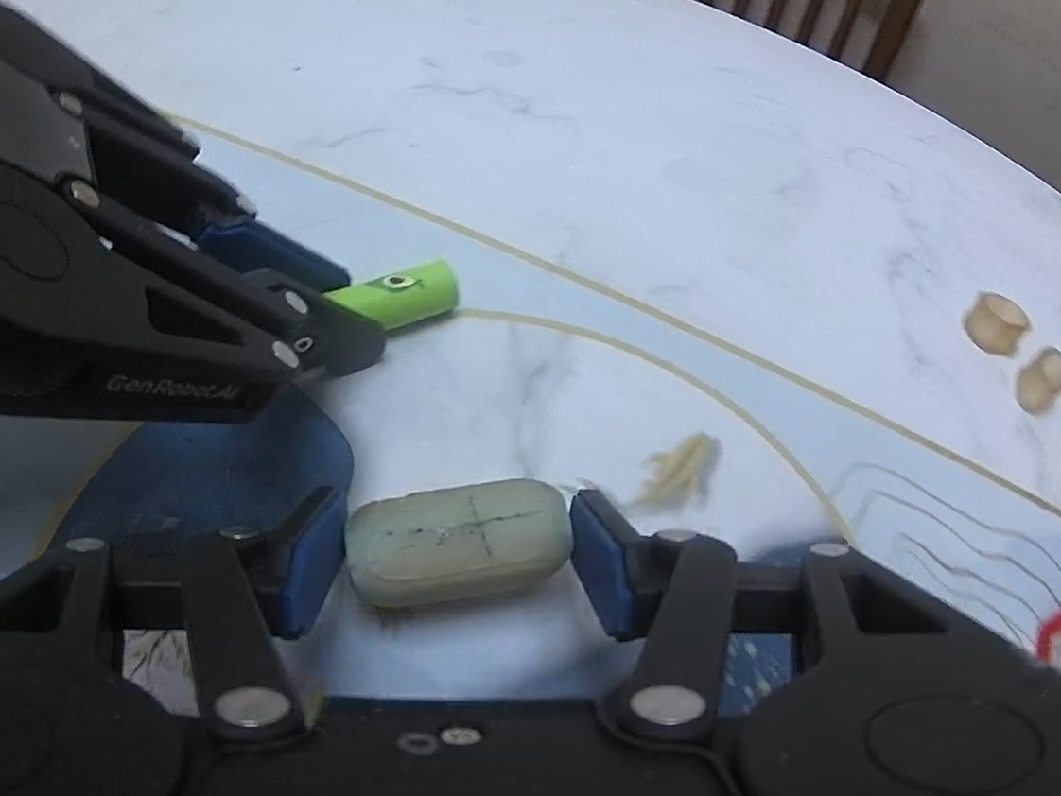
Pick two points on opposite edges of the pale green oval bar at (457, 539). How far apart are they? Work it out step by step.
Real span ≈ 2.2 cm
Edge pixels: (450, 489), (466, 597)
Span in pixels = sqrt((466 - 450)^2 + (597 - 489)^2) = 109 px
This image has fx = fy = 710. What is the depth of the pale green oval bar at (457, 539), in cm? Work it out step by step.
Distance from the camera = focal length * real span / span in pixels = 710 * 2.2 / 109 = 14.3 cm
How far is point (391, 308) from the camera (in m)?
0.217
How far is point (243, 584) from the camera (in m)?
0.080
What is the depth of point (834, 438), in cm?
21.7
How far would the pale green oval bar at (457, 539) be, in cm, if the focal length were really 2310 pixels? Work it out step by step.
Distance from the camera = focal length * real span / span in pixels = 2310 * 2.2 / 109 = 46.6 cm
